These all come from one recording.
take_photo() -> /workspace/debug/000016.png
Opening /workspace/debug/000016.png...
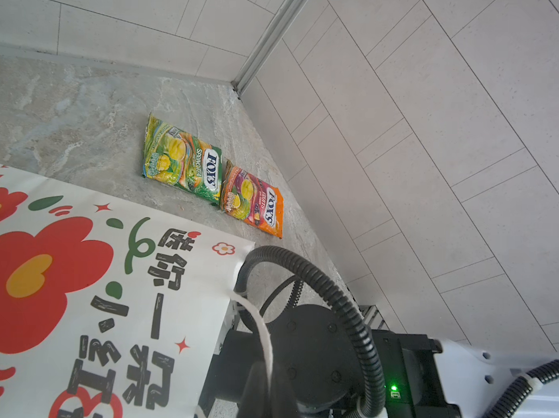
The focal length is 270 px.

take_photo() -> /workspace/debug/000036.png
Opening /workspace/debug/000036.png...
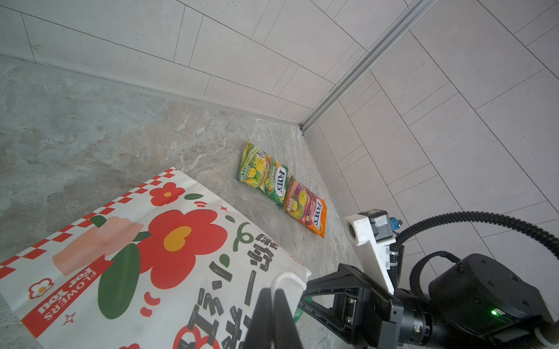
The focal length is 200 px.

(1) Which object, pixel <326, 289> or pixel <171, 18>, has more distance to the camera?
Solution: Pixel <171, 18>
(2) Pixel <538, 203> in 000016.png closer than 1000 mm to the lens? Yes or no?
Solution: Yes
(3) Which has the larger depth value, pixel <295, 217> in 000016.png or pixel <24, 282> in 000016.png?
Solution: Pixel <295, 217> in 000016.png
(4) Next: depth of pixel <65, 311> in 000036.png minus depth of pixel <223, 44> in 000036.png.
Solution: -308 mm
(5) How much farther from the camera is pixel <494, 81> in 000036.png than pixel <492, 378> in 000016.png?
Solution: 271 mm
